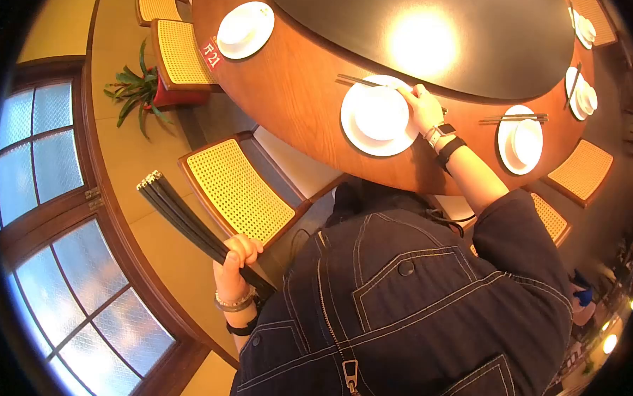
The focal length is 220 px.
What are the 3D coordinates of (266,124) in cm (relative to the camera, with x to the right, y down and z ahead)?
(-13.5, -19.3, 54.3)

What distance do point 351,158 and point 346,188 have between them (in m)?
0.800

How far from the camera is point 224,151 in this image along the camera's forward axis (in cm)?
71.5

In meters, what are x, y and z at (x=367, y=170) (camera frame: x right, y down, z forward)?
(0.124, -0.066, 0.515)

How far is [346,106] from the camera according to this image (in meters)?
0.454

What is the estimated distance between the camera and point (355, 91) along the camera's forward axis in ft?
1.420

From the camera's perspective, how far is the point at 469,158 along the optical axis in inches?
12.10

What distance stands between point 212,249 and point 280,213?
1.707ft

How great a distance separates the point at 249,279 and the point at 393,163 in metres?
0.405

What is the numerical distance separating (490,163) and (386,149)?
294mm

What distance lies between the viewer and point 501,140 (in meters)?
0.391

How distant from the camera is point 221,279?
0.259 m

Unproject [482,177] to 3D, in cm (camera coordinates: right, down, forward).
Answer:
(28.1, -2.9, 28.8)

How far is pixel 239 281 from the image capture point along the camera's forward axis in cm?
26.7

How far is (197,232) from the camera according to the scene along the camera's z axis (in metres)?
0.215

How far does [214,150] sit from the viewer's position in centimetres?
67.6

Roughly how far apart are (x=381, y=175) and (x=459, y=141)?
0.214 meters
